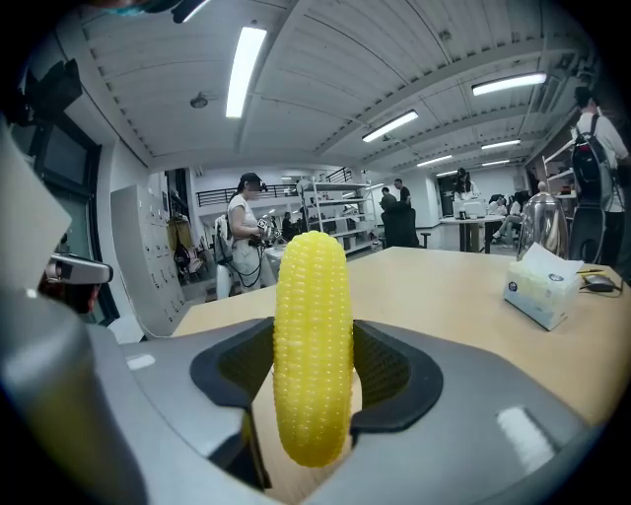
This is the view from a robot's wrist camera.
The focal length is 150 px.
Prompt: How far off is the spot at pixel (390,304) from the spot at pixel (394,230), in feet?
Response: 6.6ft.

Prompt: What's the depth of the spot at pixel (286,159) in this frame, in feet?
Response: 10.5ft.

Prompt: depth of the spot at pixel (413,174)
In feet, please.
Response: 15.4ft.

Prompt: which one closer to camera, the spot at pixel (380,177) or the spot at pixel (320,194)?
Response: The spot at pixel (320,194).

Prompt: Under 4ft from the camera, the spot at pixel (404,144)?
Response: No.

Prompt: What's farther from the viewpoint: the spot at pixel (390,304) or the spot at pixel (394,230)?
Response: The spot at pixel (394,230).

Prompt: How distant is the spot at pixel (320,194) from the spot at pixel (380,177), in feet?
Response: 10.3ft.

